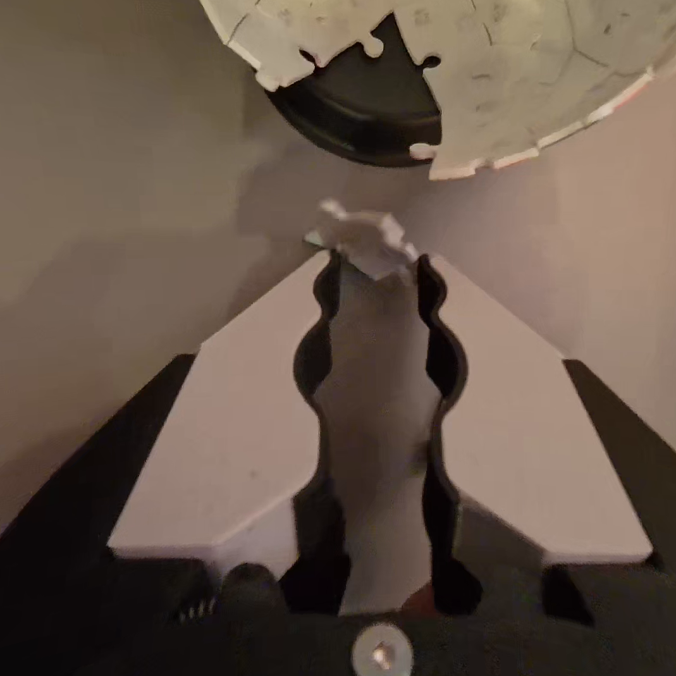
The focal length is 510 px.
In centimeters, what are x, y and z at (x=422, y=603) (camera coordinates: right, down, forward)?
(2.7, 7.9, 15.7)

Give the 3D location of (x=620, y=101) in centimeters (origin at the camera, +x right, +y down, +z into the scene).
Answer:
(5.5, -4.5, 9.0)

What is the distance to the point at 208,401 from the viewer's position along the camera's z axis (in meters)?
0.087

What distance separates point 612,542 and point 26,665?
6.7 cm

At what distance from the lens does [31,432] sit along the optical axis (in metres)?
0.158

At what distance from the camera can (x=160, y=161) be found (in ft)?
0.508

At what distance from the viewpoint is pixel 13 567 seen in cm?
6.6

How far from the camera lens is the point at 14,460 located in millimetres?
159

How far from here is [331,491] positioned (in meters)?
0.156

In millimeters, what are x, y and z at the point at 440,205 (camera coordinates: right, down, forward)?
(33, -42, 153)

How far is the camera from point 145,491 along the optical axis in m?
0.074

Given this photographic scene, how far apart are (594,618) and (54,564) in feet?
0.207

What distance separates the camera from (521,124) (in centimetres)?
10.9

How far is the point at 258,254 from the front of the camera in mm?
155
